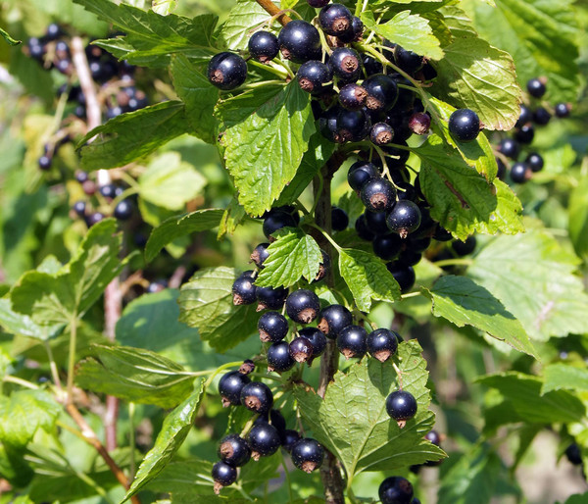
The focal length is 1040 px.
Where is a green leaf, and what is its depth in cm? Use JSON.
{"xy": [368, 415], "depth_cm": 33.2}
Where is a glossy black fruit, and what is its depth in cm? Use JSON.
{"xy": [299, 41], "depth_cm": 30.6}
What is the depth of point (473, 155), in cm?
32.0
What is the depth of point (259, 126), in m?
0.323
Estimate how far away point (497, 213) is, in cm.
33.6
